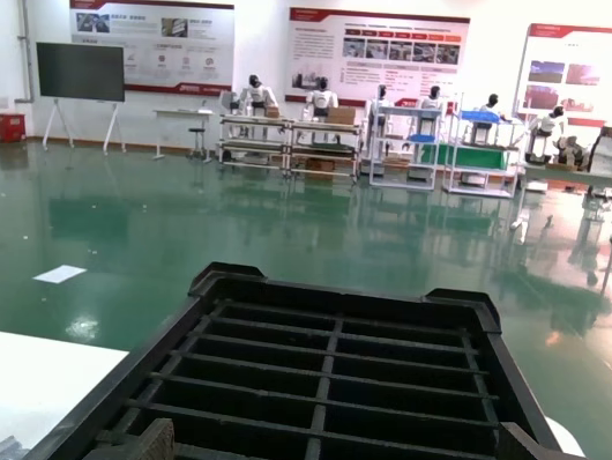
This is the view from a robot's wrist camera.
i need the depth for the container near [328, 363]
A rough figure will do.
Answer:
The container near [328, 363] sits about 0.4 metres away.
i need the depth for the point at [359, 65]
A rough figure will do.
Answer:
The point at [359, 65] sits about 6.1 metres away.
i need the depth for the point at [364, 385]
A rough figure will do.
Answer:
The point at [364, 385] sits about 0.4 metres away.
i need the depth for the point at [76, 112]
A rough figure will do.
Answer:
The point at [76, 112] sits about 6.6 metres away.
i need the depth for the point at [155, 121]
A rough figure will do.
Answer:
The point at [155, 121] sits about 6.6 metres away.
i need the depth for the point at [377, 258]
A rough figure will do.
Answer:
The point at [377, 258] sits about 3.3 metres away.
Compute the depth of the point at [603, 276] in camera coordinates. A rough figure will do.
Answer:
Roughly 3.2 metres.
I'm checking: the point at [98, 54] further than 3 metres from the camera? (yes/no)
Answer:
Yes.
